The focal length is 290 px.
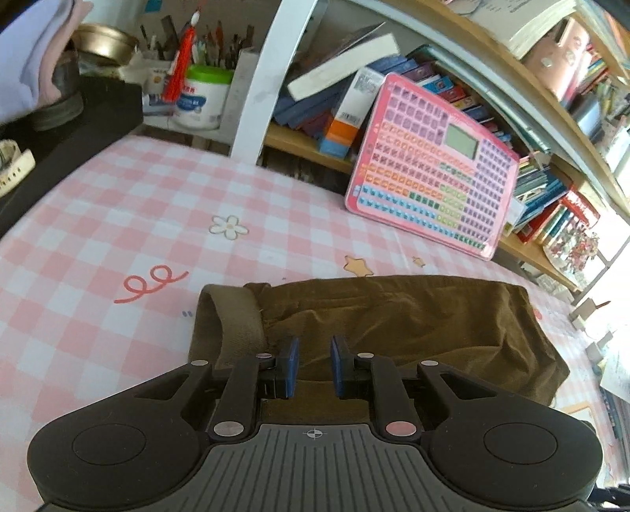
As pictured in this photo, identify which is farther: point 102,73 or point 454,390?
point 102,73

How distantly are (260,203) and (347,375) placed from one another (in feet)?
0.875

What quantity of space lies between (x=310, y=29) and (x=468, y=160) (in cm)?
41.0

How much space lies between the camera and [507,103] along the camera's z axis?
0.343 meters

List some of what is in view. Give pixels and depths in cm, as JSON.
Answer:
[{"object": "checked tablecloth", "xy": [118, 220], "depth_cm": 22.5}, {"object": "pen pot", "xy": [202, 98], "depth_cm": 36.8}]

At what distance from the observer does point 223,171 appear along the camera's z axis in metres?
0.350

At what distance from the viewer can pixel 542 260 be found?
1.889 feet

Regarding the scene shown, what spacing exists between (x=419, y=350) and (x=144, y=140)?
0.431 m

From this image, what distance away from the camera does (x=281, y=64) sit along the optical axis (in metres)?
0.297

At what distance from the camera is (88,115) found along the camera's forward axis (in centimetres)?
24.4

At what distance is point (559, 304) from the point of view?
0.536 metres

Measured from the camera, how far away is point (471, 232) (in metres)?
0.447

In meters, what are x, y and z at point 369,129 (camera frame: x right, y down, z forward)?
(0.071, -0.190, 0.355)

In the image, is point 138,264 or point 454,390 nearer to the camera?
point 454,390

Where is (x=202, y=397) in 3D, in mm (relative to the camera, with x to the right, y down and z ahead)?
(-33, 37, 77)

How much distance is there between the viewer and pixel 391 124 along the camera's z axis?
1.174ft

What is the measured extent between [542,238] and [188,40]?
89.7 centimetres

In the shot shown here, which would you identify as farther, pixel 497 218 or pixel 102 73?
pixel 497 218
